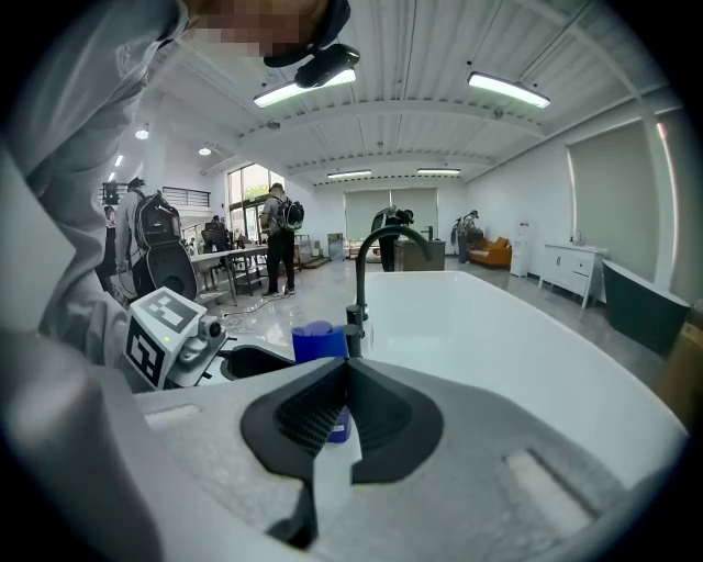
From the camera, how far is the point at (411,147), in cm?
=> 307.4
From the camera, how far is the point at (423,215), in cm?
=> 491.6
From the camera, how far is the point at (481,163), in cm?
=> 297.7
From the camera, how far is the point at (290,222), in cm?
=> 220.2
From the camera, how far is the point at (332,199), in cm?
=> 508.6
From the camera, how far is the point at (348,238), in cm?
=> 544.8
